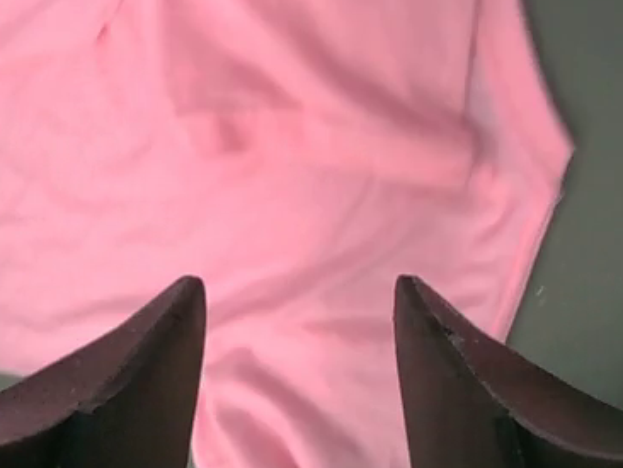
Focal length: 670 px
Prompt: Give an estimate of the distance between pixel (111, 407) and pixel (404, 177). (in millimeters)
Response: Around 234 millimeters

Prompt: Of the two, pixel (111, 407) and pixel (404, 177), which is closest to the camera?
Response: Pixel (111, 407)

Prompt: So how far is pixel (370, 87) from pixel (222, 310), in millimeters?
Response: Around 156 millimeters

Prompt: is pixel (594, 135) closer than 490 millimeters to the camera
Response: Yes

